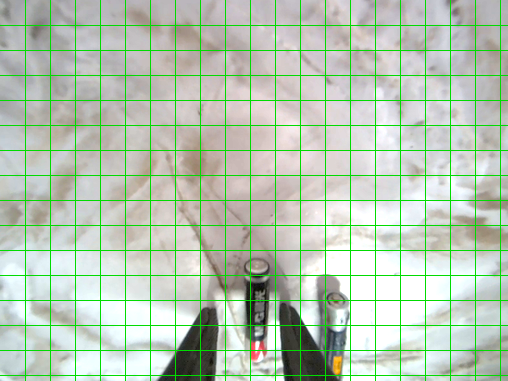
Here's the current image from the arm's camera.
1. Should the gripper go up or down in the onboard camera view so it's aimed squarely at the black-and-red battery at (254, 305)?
up
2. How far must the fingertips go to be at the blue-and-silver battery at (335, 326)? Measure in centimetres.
3.5 centimetres
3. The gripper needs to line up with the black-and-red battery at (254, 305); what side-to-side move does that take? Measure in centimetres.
right by 0.2 centimetres
